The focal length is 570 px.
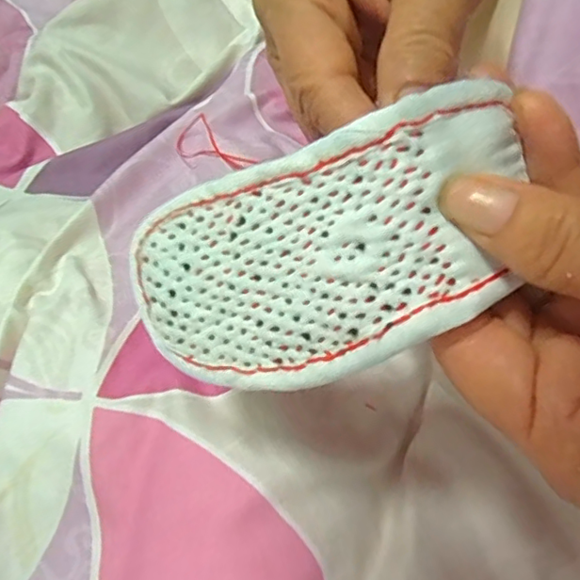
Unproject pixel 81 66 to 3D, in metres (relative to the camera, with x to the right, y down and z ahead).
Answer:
(-0.146, -0.156, 0.396)

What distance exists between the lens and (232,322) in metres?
0.16

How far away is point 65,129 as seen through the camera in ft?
1.29

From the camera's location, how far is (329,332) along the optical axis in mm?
148

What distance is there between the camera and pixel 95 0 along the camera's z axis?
1.320 ft

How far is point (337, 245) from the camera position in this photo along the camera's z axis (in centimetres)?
14.3

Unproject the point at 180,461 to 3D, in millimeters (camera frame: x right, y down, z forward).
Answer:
(-42, 65, 214)

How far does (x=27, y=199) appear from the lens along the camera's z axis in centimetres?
35.2

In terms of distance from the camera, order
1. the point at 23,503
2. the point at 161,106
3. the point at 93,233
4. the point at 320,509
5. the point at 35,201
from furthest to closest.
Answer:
the point at 161,106 → the point at 35,201 → the point at 93,233 → the point at 23,503 → the point at 320,509

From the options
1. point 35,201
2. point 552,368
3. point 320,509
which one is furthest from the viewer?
point 35,201

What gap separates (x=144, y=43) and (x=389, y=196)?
33.7 centimetres

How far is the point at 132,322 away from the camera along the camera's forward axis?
0.26 meters

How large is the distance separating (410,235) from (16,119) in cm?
35.8

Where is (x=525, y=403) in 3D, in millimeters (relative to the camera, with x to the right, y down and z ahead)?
(57, 27, 136)

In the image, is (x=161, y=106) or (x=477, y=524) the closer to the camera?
(x=477, y=524)

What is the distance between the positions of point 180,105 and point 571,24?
0.26 metres

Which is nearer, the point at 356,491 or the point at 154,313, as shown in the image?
the point at 154,313

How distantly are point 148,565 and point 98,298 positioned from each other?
0.12 metres

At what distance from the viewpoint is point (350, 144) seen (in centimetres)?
13.8

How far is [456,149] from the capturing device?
141 mm

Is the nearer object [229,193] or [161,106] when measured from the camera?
[229,193]

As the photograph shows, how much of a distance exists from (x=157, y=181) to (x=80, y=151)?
8.4 cm

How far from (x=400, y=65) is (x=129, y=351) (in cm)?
16.2
